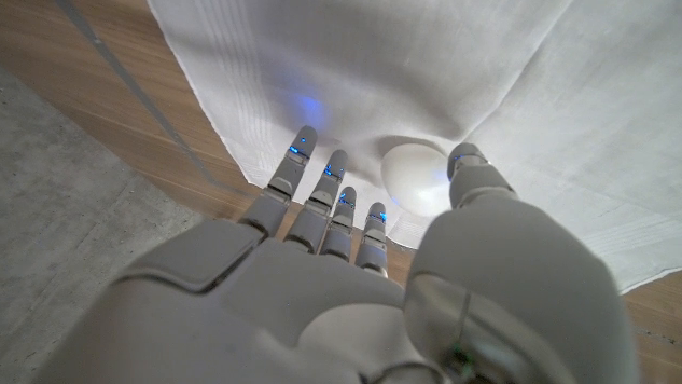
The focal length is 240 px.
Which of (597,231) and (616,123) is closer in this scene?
(616,123)

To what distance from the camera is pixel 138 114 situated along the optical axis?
0.876ft

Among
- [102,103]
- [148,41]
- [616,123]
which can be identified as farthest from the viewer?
[102,103]

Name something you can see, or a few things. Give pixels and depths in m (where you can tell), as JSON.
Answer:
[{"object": "white ball", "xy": [416, 178]}, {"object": "napkin", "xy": [429, 72], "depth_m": 0.126}]

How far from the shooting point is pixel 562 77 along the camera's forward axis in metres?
0.11

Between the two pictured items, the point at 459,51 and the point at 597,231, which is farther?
the point at 597,231

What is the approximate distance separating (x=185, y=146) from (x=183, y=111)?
75 mm

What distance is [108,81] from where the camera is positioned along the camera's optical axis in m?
0.23

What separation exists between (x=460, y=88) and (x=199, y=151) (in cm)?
29.5

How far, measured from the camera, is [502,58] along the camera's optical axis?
0.11m

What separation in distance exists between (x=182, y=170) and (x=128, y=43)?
0.22m

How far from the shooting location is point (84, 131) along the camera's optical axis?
1.177 feet

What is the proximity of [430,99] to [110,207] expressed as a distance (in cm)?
53.8

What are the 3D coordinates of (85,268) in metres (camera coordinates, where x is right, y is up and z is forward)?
(-0.435, -0.120, 0.397)

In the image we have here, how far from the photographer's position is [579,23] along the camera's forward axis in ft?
0.31

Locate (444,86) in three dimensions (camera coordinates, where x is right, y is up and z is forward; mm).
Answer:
(55, 52, 130)

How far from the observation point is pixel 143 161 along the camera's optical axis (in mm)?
391

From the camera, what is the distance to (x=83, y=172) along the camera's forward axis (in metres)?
0.37
